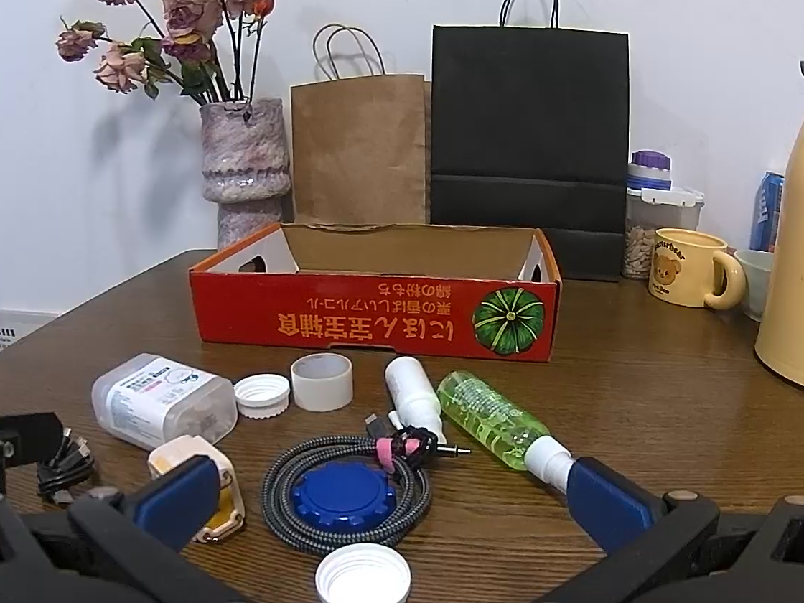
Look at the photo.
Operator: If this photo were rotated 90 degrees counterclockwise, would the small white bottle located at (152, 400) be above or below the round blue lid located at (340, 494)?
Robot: Below
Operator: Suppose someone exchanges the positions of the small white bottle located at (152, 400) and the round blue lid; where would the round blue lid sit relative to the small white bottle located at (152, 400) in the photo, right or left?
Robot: Left
